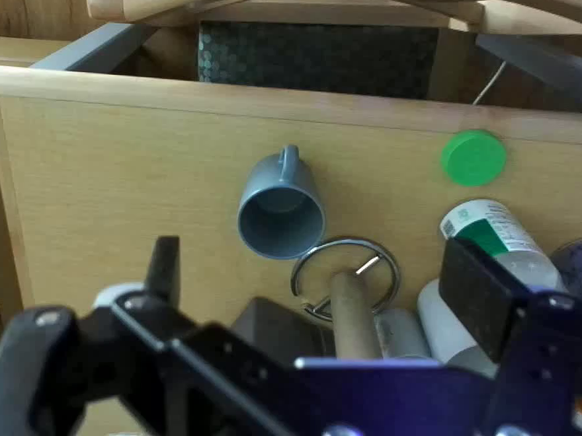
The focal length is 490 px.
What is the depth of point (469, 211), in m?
0.521
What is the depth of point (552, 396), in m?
0.079
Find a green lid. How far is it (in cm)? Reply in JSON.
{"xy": [473, 158], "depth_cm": 50.8}
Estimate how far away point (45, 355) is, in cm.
9.5
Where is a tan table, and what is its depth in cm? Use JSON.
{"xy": [122, 179], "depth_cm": 57.3}
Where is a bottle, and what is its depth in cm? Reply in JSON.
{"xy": [489, 221], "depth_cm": 49.8}
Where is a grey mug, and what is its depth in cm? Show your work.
Position in the image: (281, 211)
Opposite edges: (259, 161), (295, 258)
Size in pixels = √((295 - 259)² + (258 - 161)²) = 103 px
Real size ≈ 11.2 cm
Depth = focal length · real size / size in pixels = 490 · 11.2 / 103 = 53.3 cm
